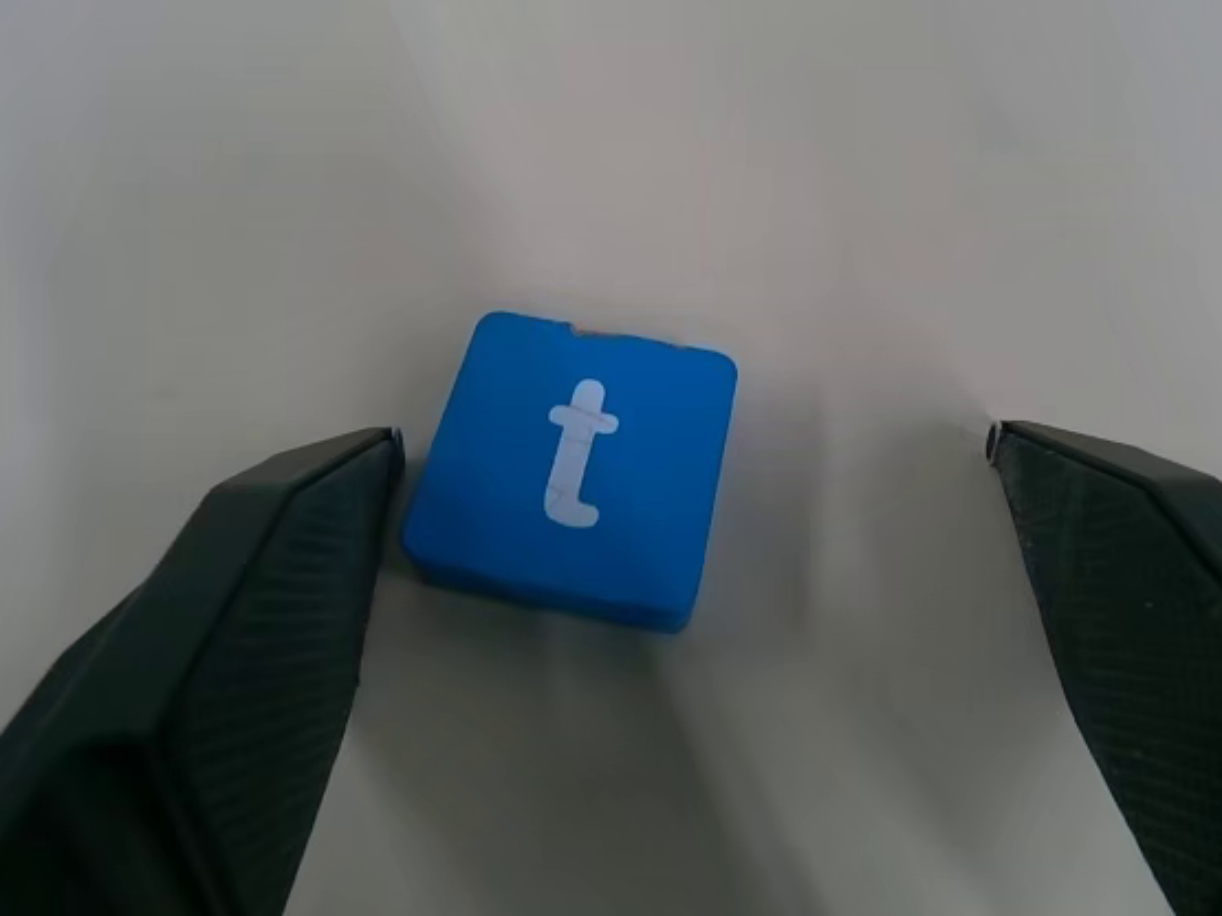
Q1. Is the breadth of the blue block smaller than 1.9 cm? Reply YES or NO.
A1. NO

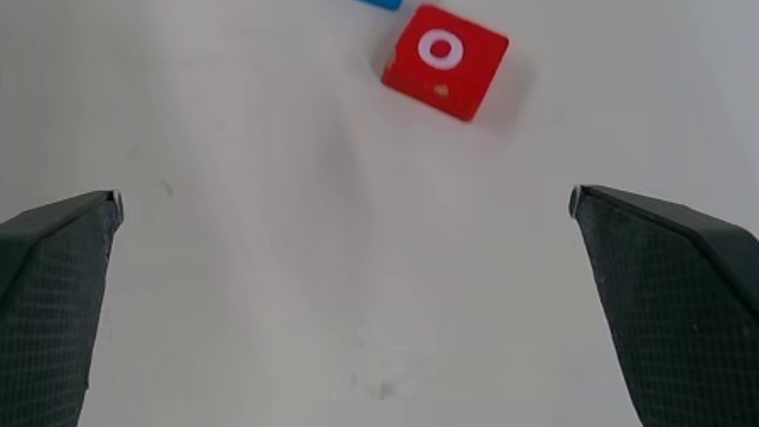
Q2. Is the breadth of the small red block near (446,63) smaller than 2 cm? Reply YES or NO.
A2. NO

